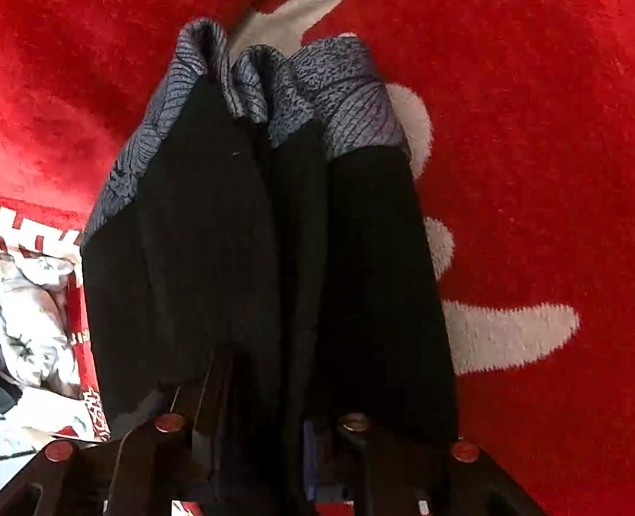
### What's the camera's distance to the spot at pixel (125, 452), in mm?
approximately 60 millimetres

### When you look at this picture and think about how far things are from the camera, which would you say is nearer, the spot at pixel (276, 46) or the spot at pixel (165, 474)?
the spot at pixel (165, 474)

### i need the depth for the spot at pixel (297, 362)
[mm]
approximately 113 millimetres

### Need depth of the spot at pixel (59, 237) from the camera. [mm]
approximately 577 millimetres

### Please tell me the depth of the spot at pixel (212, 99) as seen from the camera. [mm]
approximately 140 millimetres

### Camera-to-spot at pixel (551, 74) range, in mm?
approximately 89 millimetres

